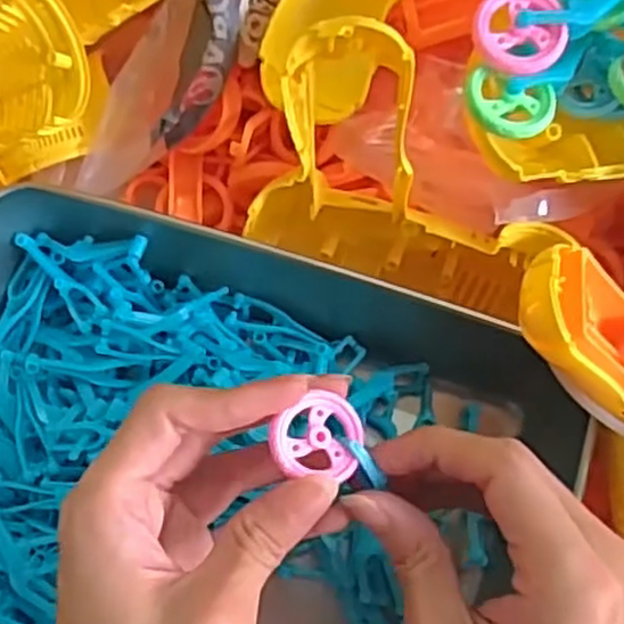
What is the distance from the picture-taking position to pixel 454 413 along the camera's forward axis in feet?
1.142

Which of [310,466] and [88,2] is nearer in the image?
[310,466]

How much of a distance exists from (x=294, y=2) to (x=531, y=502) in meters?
0.205

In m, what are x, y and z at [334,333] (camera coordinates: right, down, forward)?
(0.009, 0.010, 0.343)

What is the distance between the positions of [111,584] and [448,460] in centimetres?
10.4

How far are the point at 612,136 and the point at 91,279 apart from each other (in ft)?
0.695

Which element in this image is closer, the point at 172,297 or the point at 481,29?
the point at 481,29

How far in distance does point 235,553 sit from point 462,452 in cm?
7.4

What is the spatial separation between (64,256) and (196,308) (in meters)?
0.062

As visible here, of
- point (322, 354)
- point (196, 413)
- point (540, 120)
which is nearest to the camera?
point (196, 413)

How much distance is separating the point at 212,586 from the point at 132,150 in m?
0.202

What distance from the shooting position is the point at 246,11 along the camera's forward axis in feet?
1.051

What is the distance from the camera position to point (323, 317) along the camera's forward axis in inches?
13.47

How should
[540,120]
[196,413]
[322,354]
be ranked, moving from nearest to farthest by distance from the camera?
1. [196,413]
2. [540,120]
3. [322,354]

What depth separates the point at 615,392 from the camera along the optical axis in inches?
10.50

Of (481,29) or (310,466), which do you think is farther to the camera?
(481,29)

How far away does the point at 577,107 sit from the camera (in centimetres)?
29.9

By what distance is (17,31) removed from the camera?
31.6 centimetres

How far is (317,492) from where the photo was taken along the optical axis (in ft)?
0.771

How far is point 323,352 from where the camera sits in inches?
12.81

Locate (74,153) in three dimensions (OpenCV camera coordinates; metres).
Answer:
(-0.102, -0.067, 0.344)

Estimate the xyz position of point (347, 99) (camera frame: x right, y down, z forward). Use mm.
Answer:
(13, -78, 307)

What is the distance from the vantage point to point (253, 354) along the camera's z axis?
33.4cm
